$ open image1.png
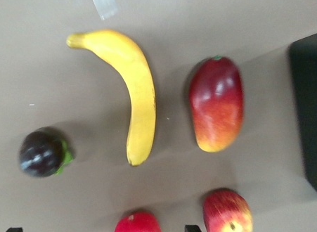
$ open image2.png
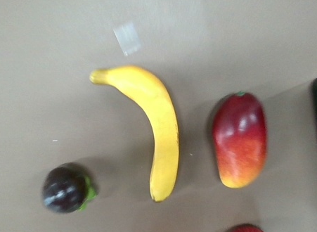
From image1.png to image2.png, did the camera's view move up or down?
up

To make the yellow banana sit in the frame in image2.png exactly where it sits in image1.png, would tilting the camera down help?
yes

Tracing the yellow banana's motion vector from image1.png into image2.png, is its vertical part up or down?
down

